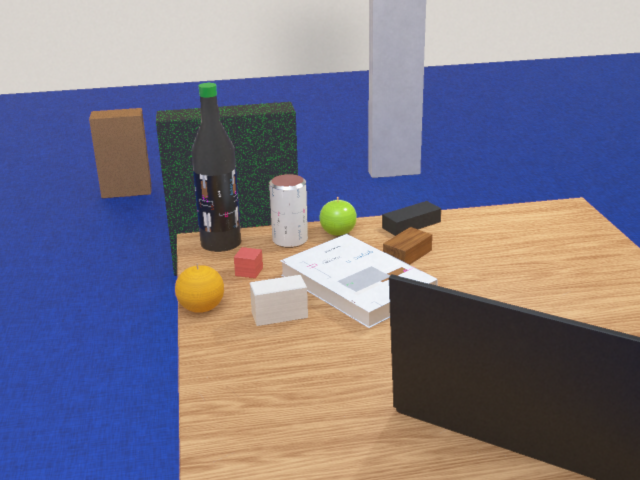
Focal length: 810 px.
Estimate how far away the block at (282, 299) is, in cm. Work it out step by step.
Physical span ≈ 8.5 cm
Endpoints: (251, 304), (306, 296)
Span in the image = √((306 - 251)² + (304 - 296)²) = 56 px
Distance = focal length · physical span / span in the image = 810 · 8.5 / 56 = 122.9 cm
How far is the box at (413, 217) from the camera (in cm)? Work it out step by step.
Physical span ≈ 11.8 cm
Endpoints: (382, 227), (440, 209)
Span in the image = √((440 - 382)² + (227 - 209)²) = 61 px
Distance = focal length · physical span / span in the image = 810 · 11.8 / 61 = 156.7 cm
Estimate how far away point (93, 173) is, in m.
4.269
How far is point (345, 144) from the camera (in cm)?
457.6
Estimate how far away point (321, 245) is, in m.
1.436
